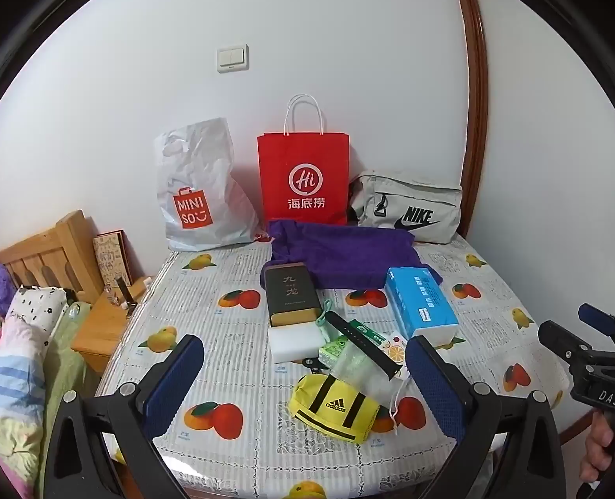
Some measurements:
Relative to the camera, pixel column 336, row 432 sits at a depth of 218 mm.
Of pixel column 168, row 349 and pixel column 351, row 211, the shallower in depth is pixel column 168, row 349.
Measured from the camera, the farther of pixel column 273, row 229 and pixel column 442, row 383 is pixel column 273, row 229.
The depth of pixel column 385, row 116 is 639 mm.
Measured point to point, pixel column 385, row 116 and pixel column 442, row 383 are 760 mm apart.
